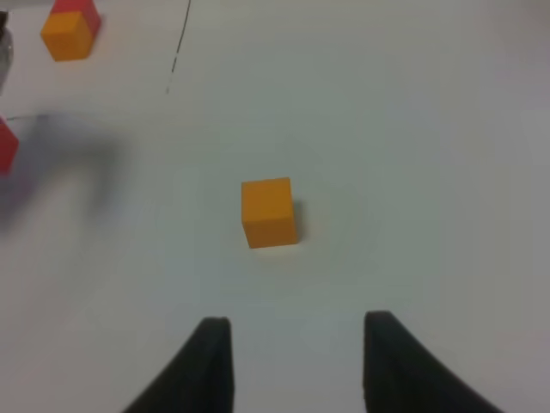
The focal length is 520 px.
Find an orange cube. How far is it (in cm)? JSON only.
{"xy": [268, 212], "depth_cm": 39.0}
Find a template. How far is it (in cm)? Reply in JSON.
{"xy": [71, 29], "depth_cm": 58.9}
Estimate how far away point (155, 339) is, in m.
0.380
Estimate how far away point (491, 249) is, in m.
0.395
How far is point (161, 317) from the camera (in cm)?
39.0
